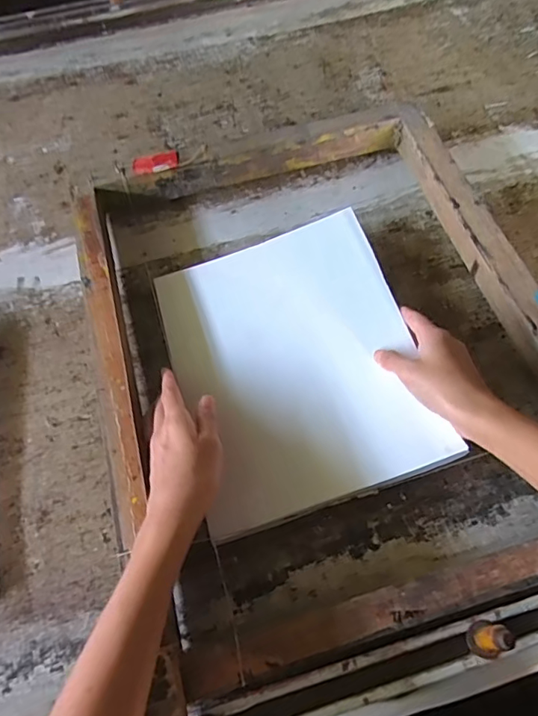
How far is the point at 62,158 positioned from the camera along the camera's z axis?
648mm

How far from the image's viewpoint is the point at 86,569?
412 millimetres

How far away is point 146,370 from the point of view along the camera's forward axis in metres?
0.491

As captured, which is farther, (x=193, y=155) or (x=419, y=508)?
(x=193, y=155)

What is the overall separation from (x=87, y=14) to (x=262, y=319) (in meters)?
0.590

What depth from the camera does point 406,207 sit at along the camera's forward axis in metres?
0.584

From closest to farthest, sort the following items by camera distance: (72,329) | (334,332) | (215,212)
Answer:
(334,332), (72,329), (215,212)

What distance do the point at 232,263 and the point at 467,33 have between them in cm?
52.5

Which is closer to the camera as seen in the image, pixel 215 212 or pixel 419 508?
pixel 419 508

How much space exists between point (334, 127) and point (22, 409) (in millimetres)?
440

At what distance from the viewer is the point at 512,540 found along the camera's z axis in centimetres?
40.8

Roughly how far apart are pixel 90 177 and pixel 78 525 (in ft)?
1.179

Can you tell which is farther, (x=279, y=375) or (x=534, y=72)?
(x=534, y=72)

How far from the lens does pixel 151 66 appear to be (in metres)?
0.730

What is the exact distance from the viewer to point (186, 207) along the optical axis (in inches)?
23.64

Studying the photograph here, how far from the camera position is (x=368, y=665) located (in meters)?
0.344

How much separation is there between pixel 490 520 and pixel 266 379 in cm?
22.0

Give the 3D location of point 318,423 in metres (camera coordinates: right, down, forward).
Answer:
(0.043, 0.057, 0.448)

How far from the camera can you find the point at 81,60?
29.28 inches

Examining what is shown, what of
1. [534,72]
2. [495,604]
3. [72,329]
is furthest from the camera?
[534,72]

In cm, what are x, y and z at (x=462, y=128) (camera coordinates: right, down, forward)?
(24.2, -28.7, 64.1)

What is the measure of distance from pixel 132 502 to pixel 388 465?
20.4cm

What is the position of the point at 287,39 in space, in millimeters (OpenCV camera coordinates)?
(27, -461, 746)
